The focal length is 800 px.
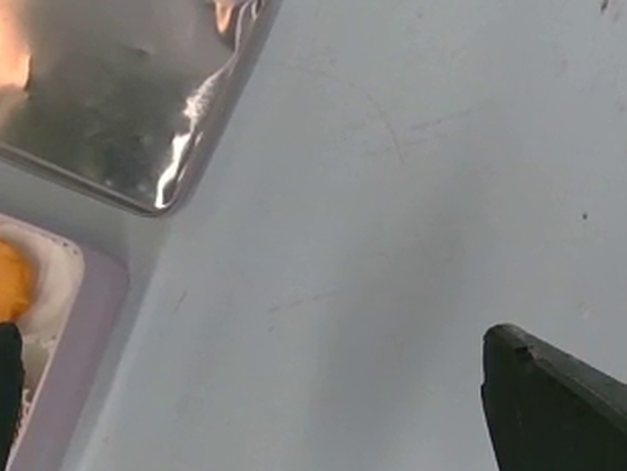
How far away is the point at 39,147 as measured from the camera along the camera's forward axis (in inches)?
13.60

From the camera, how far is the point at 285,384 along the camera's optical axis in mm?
318

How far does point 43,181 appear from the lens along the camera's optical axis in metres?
0.34

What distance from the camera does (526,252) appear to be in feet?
1.04

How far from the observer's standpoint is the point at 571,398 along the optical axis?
0.360 ft

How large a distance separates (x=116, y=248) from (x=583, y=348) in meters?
0.19

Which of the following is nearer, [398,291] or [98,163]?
[398,291]

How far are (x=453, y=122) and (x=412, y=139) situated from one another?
1.8cm

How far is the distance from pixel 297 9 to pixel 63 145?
11.8cm

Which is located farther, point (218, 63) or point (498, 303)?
point (218, 63)

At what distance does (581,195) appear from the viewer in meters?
0.32

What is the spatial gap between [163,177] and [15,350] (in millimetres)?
200

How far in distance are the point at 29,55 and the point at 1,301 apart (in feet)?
0.38

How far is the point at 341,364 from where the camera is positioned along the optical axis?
12.48 inches

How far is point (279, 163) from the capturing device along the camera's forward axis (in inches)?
13.14

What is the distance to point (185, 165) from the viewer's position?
0.34 meters

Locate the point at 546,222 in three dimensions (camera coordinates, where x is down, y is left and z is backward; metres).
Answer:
(-0.005, -0.091, -0.319)

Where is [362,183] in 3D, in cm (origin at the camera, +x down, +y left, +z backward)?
(-2.1, -1.9, -32.9)

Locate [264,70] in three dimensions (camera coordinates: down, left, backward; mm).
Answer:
(-71, 21, -342)
